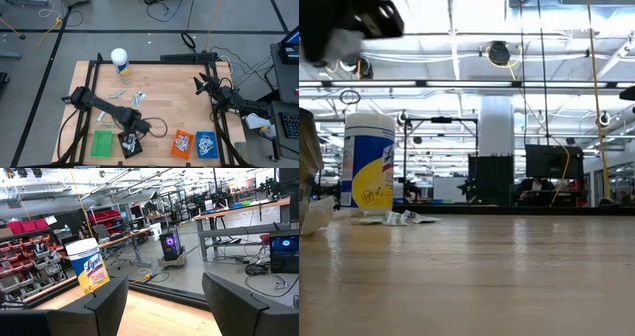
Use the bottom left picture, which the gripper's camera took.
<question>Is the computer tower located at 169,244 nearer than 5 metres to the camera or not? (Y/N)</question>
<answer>Y.</answer>
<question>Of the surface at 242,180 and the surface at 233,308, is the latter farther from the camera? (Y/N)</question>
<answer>N.</answer>
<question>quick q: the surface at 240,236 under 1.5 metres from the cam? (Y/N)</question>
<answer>N.</answer>
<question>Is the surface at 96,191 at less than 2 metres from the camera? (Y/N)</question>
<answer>N.</answer>
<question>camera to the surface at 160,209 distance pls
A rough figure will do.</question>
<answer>4.7 metres.</answer>
